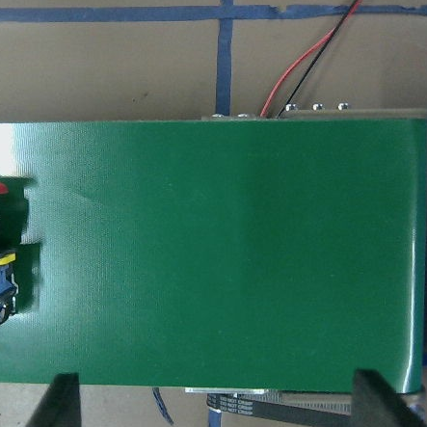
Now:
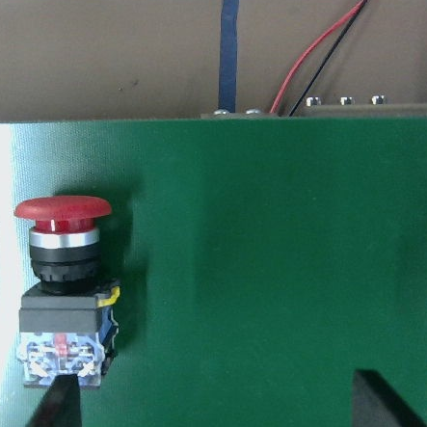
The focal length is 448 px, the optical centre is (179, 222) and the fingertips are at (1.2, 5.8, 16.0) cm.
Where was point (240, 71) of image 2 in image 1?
[234, 85]
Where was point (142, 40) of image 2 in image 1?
[151, 59]
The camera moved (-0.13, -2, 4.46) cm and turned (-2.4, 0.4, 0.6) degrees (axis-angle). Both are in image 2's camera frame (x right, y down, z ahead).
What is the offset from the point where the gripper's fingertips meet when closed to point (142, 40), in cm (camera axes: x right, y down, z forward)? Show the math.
Same point in image 1: (151, 59)
Lens distortion: small
Without the rotation = (151, 59) rotated by (2.4, -0.4, -0.6) degrees = (146, 38)
Parallax in x = 146 - 142 = 4 px, too small to triangulate
Depth ≈ 26.5 cm
Right of the camera = (x - centre x) × depth / focal length = (142 - 179) × 26.5 / 448 = -2.2 cm
Down from the camera = (y - centre y) × depth / focal length = (40 - 222) × 26.5 / 448 = -10.8 cm
Offset = (right, down, depth) - fingertips = (-2.2, -10.8, 26.5) - (1.2, 5.8, 16.0) = (-3.4, -16.6, 10.5) cm
Between the fingers? no
